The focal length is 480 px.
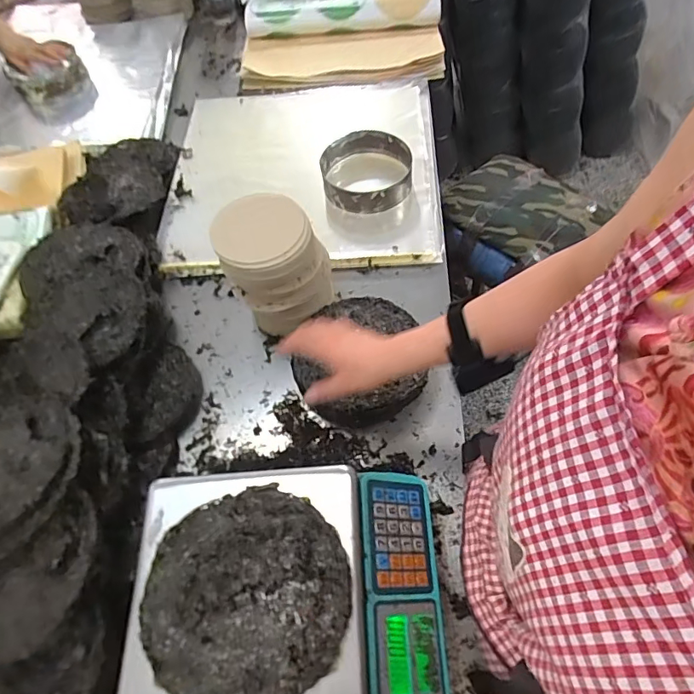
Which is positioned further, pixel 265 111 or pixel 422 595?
pixel 265 111

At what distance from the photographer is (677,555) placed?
0.18 m

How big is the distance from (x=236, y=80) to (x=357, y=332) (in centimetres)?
97.0

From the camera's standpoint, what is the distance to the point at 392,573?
51.3 cm

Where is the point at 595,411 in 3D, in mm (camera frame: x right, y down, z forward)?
(123, 32, 229)

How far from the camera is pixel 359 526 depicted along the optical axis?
0.52 metres

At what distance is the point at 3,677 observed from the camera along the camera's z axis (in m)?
0.52

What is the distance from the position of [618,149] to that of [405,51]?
3.461ft

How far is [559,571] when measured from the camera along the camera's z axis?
23.2 cm

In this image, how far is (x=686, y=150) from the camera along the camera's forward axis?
1756 mm

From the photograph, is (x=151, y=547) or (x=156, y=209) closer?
(x=151, y=547)

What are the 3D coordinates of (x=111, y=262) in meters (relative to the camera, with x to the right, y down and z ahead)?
(-0.413, -0.147, 0.871)

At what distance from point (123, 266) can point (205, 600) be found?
2.030 ft

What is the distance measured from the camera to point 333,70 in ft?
3.84

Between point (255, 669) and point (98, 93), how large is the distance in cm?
142.9

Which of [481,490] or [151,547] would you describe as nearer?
[481,490]

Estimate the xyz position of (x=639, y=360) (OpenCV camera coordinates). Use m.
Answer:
(0.136, 0.007, 0.216)

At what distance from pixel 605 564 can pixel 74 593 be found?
56.2 cm

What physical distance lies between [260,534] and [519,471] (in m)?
0.30

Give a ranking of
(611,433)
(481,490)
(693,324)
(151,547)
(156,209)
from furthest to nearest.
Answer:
(156,209), (151,547), (481,490), (611,433), (693,324)

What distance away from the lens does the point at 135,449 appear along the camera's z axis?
2.329 ft

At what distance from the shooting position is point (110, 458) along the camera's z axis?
645 mm

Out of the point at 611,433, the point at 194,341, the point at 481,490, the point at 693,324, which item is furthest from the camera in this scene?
the point at 194,341
